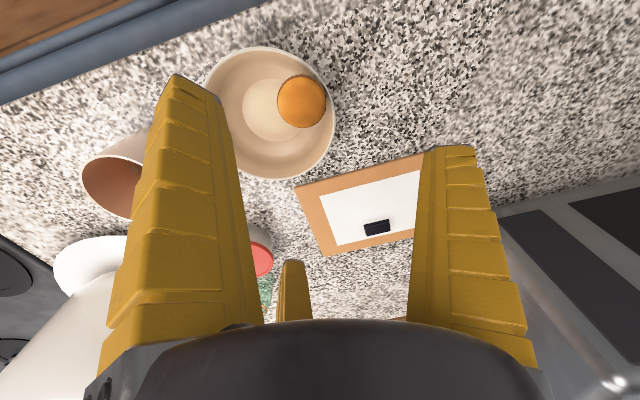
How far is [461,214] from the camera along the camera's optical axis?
3.17 inches

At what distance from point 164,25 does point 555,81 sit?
1.830 ft

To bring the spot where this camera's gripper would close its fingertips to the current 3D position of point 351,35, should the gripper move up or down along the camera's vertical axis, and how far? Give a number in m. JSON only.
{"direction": "up", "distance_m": 0.199}

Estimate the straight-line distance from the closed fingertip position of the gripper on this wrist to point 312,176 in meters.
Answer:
0.290

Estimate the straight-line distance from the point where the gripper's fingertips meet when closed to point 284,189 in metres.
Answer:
0.308

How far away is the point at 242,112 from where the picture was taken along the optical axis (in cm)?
34.5

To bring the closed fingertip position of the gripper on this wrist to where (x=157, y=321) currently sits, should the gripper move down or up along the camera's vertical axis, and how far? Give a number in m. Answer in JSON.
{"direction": "down", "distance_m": 0.026}

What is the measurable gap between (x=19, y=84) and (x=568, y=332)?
84.8cm

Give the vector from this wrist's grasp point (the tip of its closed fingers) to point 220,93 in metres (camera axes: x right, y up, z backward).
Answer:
(-0.126, 0.131, -0.176)

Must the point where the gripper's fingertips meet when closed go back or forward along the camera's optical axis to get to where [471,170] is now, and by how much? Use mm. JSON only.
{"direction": "back", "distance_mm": 39}

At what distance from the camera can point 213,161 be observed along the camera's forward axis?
0.240 feet

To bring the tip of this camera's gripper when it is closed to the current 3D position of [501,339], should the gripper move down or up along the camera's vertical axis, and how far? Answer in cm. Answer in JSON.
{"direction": "down", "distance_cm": 3.7}

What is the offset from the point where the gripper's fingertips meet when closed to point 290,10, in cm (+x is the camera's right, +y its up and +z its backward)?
(-3.2, 21.6, -14.8)

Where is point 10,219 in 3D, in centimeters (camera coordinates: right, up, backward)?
(-57.9, -3.6, -45.1)

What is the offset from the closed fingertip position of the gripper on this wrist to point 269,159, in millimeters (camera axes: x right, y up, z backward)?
(-76, 56, -240)

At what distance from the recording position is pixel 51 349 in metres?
0.360

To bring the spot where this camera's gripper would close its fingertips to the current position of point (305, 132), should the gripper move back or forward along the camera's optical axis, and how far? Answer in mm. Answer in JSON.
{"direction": "forward", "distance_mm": 227}

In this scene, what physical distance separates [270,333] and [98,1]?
5.004 feet

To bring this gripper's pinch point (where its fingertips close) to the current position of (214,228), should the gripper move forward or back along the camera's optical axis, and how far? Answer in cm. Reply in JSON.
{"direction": "back", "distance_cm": 7.8}

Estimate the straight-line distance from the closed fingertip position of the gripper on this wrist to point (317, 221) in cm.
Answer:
34.5
